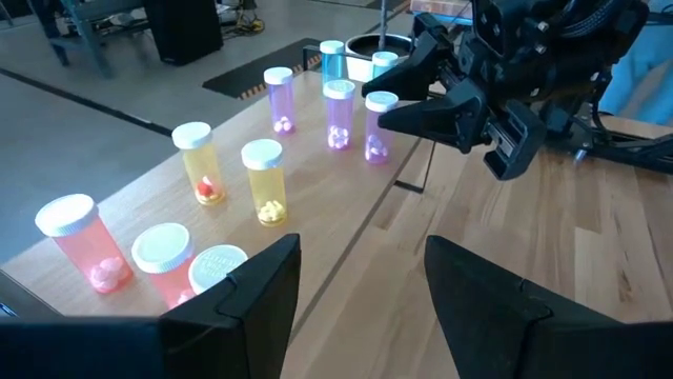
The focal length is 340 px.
Does moving the yellow medicine bottle at (263,151) a short way to the left in the image take it farther from the pink translucent medicine bottle at (68,221)?
Answer:
no
Does moving the yellow medicine bottle at (263,151) leftward, as the camera sees it, eat into the gap between it and the white cap at (162,248)?
Answer:
yes
